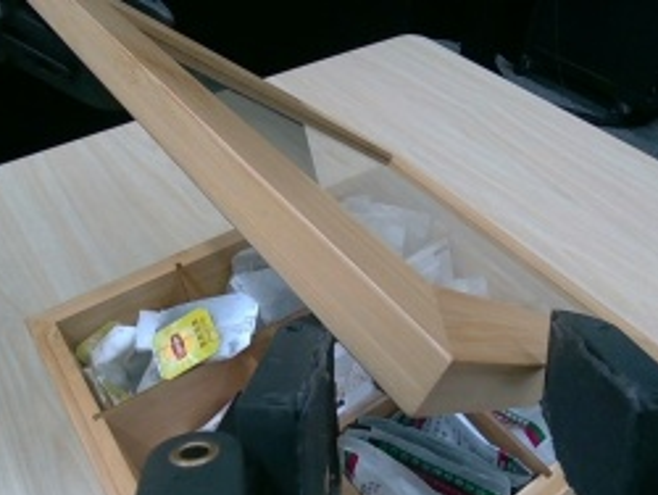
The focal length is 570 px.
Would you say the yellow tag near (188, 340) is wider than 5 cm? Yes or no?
No
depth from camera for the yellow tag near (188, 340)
27.0 cm
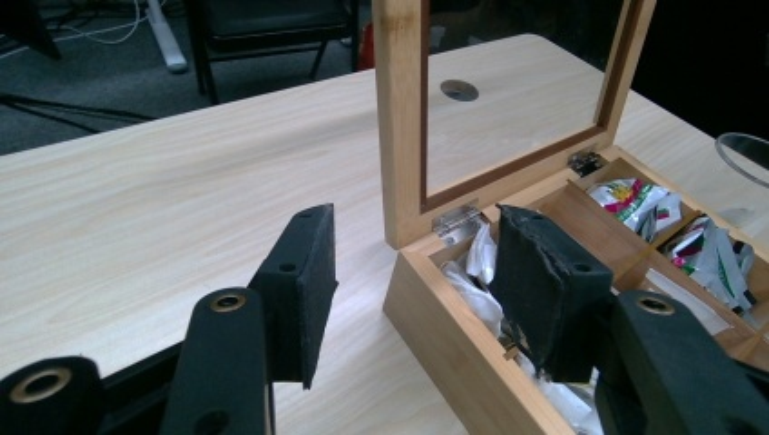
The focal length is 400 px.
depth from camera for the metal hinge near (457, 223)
24.9 cm
